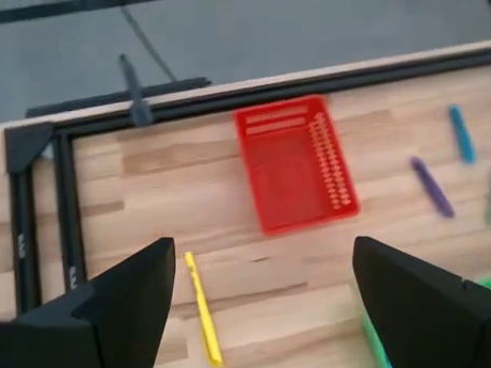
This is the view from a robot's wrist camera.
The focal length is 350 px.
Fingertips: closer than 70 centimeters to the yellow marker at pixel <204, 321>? yep
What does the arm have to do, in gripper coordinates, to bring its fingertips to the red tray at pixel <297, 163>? 6.9 centimeters to the right, then 6.2 centimeters down, then 34.8 centimeters forward
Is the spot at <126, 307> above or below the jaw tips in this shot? below
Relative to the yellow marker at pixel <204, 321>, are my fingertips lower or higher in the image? higher
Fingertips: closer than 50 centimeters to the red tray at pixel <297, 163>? yep
